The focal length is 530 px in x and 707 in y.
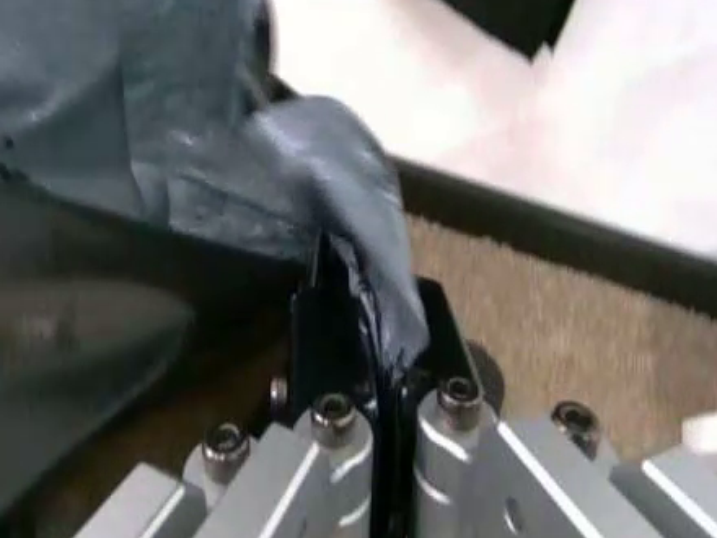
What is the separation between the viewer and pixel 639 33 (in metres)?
0.372

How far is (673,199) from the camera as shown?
1.523 feet

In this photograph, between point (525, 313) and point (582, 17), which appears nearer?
point (582, 17)

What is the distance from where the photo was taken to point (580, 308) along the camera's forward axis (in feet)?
1.657

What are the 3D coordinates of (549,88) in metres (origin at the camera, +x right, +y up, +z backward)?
(0.142, 0.102, -0.416)

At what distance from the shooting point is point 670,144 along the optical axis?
428 millimetres

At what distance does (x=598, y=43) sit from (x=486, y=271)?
17.9 centimetres

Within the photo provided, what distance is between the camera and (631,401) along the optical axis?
480mm

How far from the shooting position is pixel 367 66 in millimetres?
437

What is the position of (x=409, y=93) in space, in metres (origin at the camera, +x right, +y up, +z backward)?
(0.041, 0.109, -0.447)

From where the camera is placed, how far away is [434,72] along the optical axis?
428 mm

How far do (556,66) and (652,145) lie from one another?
0.097 m

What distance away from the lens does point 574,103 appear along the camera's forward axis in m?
0.421

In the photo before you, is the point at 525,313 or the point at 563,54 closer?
the point at 563,54

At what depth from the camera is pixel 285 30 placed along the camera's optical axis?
0.430 meters

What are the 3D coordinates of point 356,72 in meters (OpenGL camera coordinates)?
(-0.003, 0.123, -0.443)

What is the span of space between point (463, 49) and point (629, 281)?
0.786ft

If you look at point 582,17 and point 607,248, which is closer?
point 582,17

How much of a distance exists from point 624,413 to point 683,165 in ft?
0.520

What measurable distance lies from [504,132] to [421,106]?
0.070 meters

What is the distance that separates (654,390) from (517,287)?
0.129 metres
